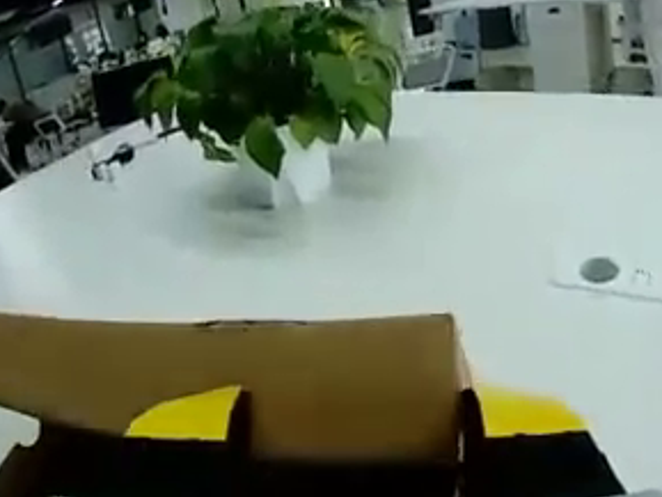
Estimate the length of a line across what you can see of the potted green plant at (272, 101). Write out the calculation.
Physical size ≈ 27.1 cm
Endpoints: (222, 159), (350, 12)
Size in the image = √((350 - 222)² + (159 - 12)²) = 195 px
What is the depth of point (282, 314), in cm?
47.5
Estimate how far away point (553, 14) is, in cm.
271.7
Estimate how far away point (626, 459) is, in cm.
23.9
